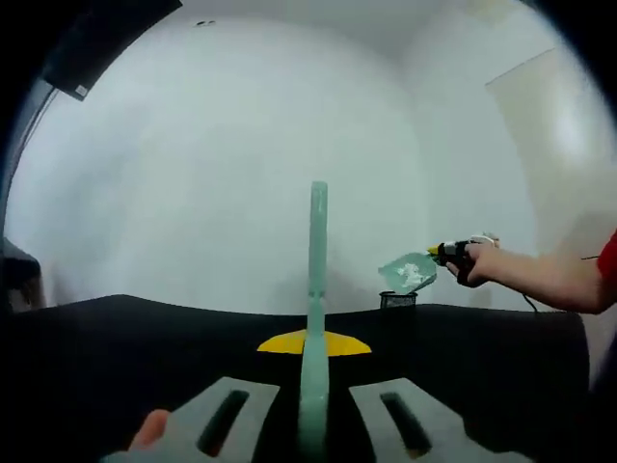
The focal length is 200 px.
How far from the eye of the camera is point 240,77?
606 mm

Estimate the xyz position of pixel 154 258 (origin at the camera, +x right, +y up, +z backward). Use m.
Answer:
(-0.479, -0.064, -0.464)

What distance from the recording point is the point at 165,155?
1.613ft

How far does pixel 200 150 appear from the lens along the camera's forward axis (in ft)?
1.762

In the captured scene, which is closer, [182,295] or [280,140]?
[182,295]

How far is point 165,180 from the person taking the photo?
491 millimetres

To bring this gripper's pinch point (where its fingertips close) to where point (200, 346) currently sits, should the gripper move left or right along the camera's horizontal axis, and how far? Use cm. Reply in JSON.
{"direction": "left", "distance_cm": 18.5}

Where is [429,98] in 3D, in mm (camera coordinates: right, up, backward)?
(614, 746, -777)

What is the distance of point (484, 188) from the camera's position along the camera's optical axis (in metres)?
0.556

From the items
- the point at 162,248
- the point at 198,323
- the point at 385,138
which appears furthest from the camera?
the point at 385,138

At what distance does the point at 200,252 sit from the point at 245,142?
1.244 ft

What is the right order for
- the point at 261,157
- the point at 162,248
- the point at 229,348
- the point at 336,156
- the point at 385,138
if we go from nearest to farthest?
1. the point at 229,348
2. the point at 162,248
3. the point at 261,157
4. the point at 336,156
5. the point at 385,138

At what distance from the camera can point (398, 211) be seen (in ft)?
2.566

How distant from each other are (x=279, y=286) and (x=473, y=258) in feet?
1.724

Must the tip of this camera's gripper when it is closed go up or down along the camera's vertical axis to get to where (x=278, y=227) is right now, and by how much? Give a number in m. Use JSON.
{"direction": "up", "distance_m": 0.081}

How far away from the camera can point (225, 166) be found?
56.5cm

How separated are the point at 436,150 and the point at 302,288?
86.5 cm

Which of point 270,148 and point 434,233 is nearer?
point 270,148

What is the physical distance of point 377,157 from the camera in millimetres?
777

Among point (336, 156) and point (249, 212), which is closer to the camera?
point (249, 212)

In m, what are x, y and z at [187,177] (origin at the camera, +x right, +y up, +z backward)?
(-0.396, 0.183, -0.520)

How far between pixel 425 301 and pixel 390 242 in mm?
335

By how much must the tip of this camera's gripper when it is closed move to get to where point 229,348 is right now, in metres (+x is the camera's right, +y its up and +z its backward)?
(-0.138, -0.132, -0.153)

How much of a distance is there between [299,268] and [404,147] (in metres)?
0.755

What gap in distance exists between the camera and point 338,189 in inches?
27.31

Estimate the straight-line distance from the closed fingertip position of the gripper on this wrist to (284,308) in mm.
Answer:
502

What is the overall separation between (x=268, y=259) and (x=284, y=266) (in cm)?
5.4
